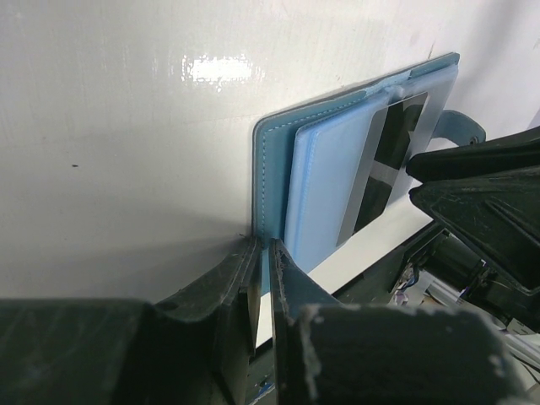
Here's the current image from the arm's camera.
- Say the depth of the surface at (x=359, y=83). I need it in inches. Roughly is fine.
= 6
- Between the surface at (x=78, y=125) and the surface at (x=287, y=24), which is nearer the lens?
= surface at (x=78, y=125)
- When you look at this picture and think about how far things are from the camera, which would you say is nearer, the surface at (x=347, y=105) or the surface at (x=161, y=253)?
= surface at (x=161, y=253)
- what is the distance from camera to the surface at (x=284, y=125) minus the distance to the surface at (x=477, y=326)
I need it in inches. Roughly is fine.
= 3
- The surface at (x=78, y=125) is how far from the surface at (x=347, y=105)? I need it in inches. Roughly is fine.
= 4
- How far is the surface at (x=477, y=326) from the surface at (x=161, y=253)? I need it in inches. Roughly is fine.
= 4
